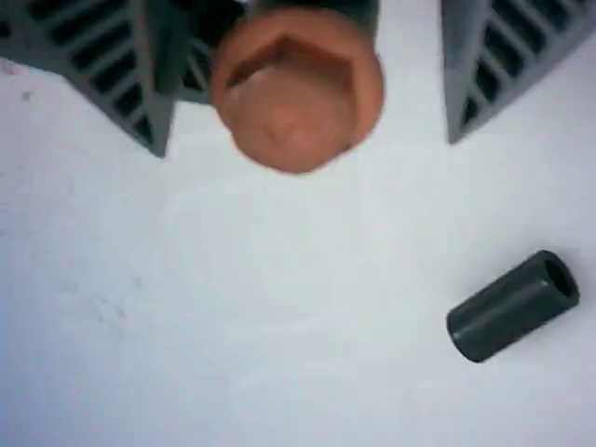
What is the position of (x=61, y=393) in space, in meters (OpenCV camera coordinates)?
(-0.118, 0.085, 0.210)

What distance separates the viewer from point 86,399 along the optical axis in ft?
0.691

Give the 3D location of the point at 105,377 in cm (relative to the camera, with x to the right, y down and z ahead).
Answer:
(-9.8, 7.9, 21.6)

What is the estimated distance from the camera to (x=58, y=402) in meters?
0.208

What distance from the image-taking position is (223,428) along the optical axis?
0.213 meters

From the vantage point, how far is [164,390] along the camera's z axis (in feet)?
0.713

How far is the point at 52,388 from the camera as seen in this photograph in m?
0.210

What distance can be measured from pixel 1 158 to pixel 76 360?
144 mm

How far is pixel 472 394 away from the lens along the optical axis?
0.808 ft

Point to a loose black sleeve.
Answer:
(511, 304)

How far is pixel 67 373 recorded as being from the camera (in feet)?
0.702

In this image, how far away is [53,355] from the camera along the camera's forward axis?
0.218 metres

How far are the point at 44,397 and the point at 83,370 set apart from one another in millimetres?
21
